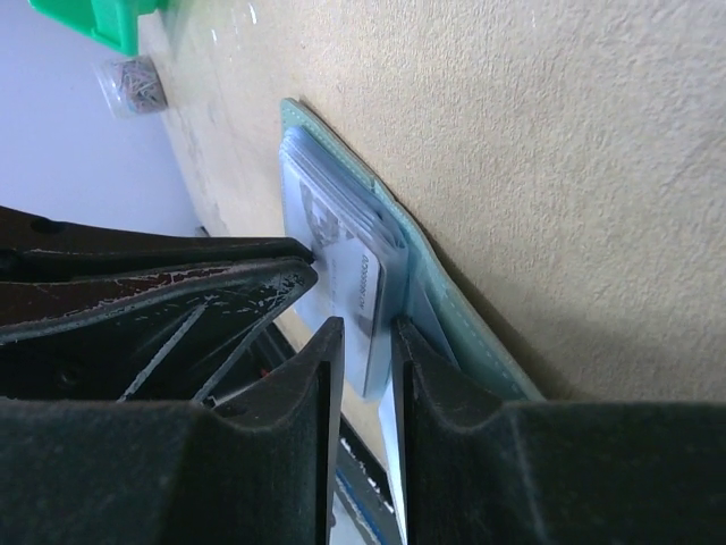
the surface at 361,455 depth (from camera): 29.2 cm
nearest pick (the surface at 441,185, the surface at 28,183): the surface at 441,185
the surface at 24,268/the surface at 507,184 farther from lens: the surface at 24,268
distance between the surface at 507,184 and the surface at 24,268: 13.3 cm
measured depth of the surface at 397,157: 11.9 cm
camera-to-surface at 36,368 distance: 13.0 cm
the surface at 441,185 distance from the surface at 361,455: 23.3 cm
